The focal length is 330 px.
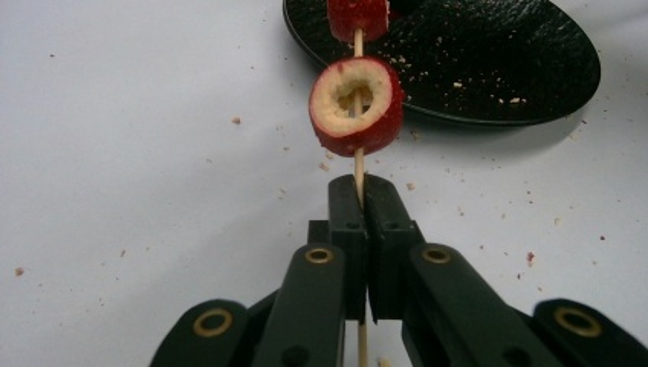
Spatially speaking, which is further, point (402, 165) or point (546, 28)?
point (546, 28)

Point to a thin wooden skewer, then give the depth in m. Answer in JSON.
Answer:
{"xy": [359, 164], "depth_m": 0.098}

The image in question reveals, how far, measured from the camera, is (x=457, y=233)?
152 millimetres

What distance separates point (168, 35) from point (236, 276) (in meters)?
0.174

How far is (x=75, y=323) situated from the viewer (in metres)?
0.114

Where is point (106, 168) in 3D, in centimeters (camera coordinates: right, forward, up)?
(-10.1, 15.2, 0.7)

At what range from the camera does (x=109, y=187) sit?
0.147 m

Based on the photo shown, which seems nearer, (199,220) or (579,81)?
(199,220)

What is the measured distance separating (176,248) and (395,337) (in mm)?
92

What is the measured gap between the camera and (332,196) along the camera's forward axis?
9.4cm

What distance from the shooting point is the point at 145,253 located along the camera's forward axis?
13.1cm

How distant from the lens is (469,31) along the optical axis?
0.245 meters

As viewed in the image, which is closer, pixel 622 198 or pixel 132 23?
pixel 622 198

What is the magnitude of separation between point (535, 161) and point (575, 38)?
114 mm

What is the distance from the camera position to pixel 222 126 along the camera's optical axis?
0.175 m

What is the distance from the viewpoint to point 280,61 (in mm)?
213

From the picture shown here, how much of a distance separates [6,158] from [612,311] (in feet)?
0.893

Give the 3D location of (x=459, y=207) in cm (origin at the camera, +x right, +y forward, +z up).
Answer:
(6.5, 16.0, -1.1)
